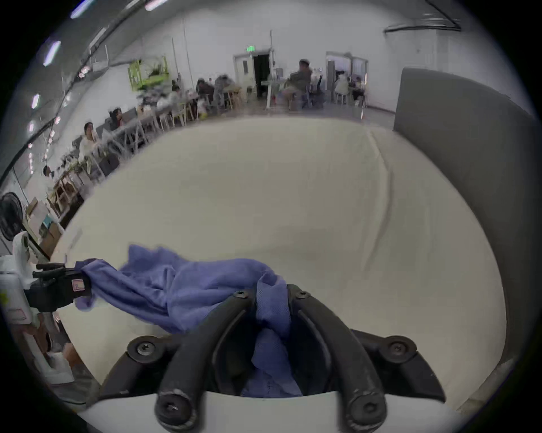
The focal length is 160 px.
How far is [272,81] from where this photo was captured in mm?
3025

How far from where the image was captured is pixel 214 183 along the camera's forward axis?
17.57 inches

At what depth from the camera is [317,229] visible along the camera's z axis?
308 mm

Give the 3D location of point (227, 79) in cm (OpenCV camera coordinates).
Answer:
(-137.2, -434.9, 374.4)

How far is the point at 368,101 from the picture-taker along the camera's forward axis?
4.639 metres

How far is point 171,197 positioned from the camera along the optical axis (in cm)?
42.4

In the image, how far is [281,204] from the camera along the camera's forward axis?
36.4 cm

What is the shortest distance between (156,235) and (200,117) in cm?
488.8

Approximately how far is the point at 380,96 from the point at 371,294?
783.3 centimetres

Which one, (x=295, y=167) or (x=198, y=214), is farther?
(x=295, y=167)

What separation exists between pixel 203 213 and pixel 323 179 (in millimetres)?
326

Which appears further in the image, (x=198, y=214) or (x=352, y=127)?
(x=352, y=127)

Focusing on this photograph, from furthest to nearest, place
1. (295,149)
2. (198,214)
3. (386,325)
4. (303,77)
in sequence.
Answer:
(303,77), (295,149), (198,214), (386,325)

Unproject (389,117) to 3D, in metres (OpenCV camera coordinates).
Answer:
(4.255, -3.563, 3.949)

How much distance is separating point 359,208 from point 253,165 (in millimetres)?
342

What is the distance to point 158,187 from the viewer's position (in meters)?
0.478

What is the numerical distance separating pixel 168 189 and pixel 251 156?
31.1 centimetres

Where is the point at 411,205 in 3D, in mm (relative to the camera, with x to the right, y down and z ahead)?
(385, -32, 328)

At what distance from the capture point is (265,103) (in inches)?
184.41

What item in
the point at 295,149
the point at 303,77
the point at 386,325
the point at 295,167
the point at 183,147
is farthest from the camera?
the point at 303,77

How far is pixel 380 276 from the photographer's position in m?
0.225

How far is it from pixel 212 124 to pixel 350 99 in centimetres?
620.6

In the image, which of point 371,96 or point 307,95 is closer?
point 307,95
